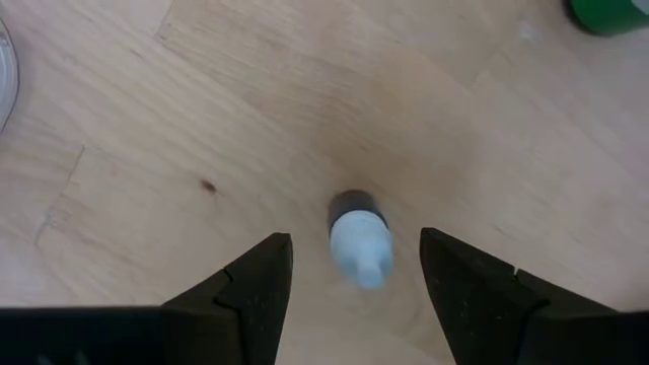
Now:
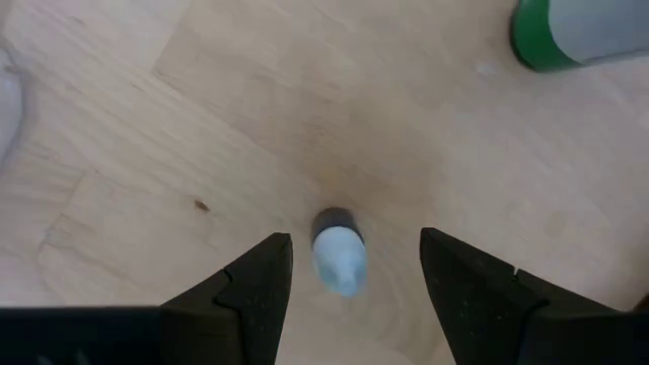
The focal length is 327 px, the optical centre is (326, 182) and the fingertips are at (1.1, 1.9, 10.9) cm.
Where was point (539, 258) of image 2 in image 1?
[582, 249]
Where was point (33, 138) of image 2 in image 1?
[29, 111]
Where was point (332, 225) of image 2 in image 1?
[351, 209]
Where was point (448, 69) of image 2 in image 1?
[488, 34]
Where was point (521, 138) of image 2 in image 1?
[569, 114]
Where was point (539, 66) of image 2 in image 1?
[599, 28]
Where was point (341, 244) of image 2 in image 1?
[361, 230]
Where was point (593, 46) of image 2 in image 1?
out of view
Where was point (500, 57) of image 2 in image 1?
[550, 20]
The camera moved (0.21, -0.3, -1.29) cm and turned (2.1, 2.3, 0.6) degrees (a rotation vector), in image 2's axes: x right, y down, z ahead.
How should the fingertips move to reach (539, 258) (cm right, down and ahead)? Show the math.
Same point in image 1: (582, 249)
Lens distortion: small
With the camera's turn undone = (582, 249) rotated by (-2.1, -2.3, -0.6) degrees = (564, 257)
Parallax in x = 564 - 539 = 25 px
Pixels from centre = 564 - 326 = 238 px
Depth = (focal length * move right - pixels from centre * move ahead) / parallax = (327 * 0.21 - 238 * (-1.29)) / 25 = (68.67 - (-307.02)) / 25 = 375.69 / 25 = 15.0 cm
Right of the camera = (x - centre x) * depth / focal length = (539 - 326) * 15.0 / 327 = 9.8 cm
Down from the camera = (y - centre y) * depth / focal length = (258 - 182) * 15.0 / 327 = 3.5 cm
From the fingertips = (right, down, depth) - fingertips = (9.8, 3.5, 15.0) - (1.1, 1.9, 10.9) = (8.7, 1.6, 4.1) cm
If I closed now, would that point be between the fingertips? no
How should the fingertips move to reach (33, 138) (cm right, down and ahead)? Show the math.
Same point in image 1: (29, 111)
Lens distortion: small
With the camera's turn undone = (29, 111) rotated by (-2.1, -2.3, -0.6) degrees = (6, 124)
Parallax in x = 6 - 33 = -27 px
Pixels from centre = 6 - 326 = -320 px
Depth = (focal length * move right - pixels from centre * move ahead) / parallax = (327 * 0.21 - (-320) * (-1.29)) / (-27) = (68.67 - 412.8) / (-27) = -344.13 / (-27) = 12.7 cm
Right of the camera ≈ -11.5 cm
Down from the camera ≈ -1.8 cm
From the fingertips = (right, down, depth) - fingertips = (-11.5, -1.8, 12.7) - (1.1, 1.9, 10.9) = (-12.6, -3.7, 1.8) cm
If I closed now, would that point be between the fingertips? no
